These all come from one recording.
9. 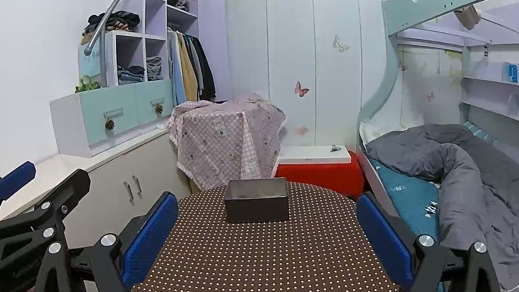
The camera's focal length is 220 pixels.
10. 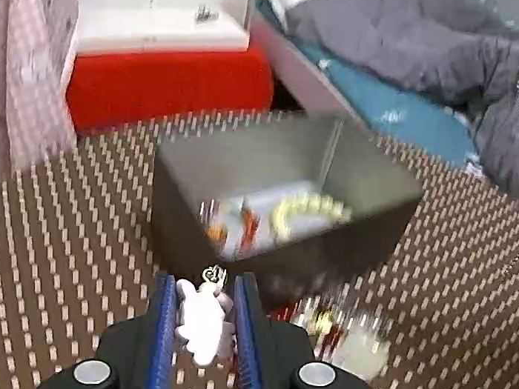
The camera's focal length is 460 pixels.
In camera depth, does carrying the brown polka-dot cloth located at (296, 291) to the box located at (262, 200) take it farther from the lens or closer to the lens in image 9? farther
